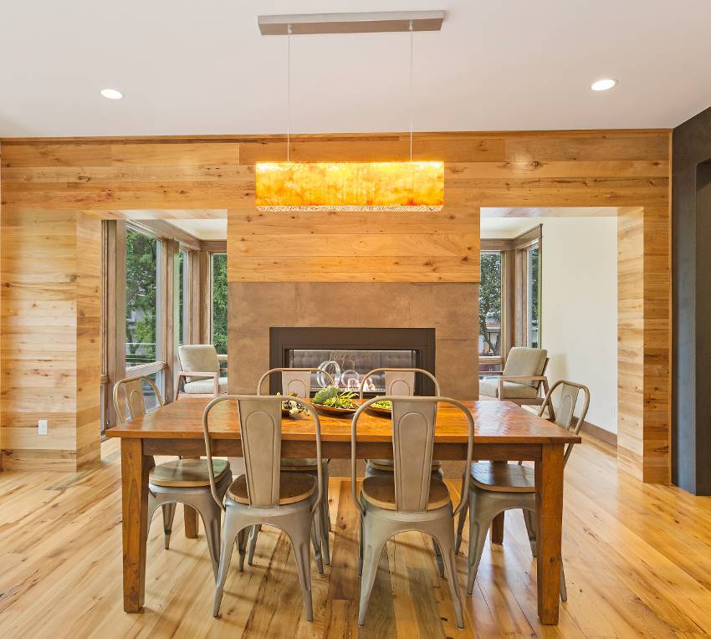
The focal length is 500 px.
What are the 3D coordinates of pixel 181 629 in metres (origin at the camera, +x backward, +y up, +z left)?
(-1.90, -1.19, 0.67)

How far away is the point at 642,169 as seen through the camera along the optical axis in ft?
12.2

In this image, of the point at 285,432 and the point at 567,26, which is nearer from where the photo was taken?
the point at 285,432

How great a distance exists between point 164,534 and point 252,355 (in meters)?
1.51

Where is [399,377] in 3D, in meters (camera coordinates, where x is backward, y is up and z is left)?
(-3.31, -0.39, -0.29)

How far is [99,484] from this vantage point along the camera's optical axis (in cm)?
352

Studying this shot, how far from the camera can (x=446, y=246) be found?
12.5 ft

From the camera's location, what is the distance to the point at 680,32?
8.01 ft

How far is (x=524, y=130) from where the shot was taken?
3.76 meters

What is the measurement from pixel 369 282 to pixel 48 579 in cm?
263

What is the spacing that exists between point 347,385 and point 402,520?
2.79 feet

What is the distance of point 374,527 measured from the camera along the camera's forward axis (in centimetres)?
199

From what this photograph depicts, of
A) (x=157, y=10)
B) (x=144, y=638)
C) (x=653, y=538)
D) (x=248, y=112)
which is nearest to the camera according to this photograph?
(x=144, y=638)

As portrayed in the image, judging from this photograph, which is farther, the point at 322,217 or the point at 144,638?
the point at 322,217

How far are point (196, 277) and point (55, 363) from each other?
11.0 feet

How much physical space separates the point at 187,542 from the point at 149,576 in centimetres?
36

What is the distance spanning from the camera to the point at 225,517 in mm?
2023

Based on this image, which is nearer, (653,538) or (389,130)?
(653,538)

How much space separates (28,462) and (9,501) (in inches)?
28.8

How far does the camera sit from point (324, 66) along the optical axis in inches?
110

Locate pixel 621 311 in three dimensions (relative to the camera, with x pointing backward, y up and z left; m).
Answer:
(-3.97, 0.06, -2.12)

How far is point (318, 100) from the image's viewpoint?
10.7 ft

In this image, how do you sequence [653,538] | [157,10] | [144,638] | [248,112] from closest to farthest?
1. [144,638]
2. [157,10]
3. [653,538]
4. [248,112]
